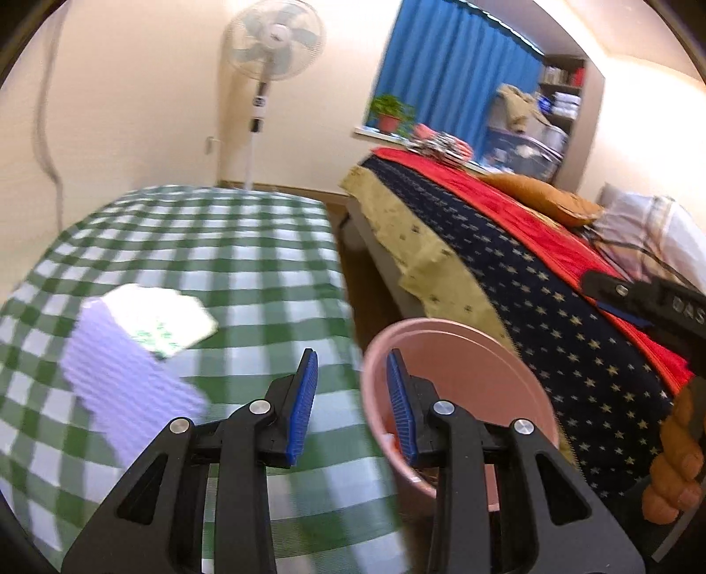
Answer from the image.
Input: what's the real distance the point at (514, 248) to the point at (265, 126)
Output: 1.40 m
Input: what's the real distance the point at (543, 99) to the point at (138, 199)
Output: 3.11 m
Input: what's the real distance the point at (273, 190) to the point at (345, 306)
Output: 1.36 m
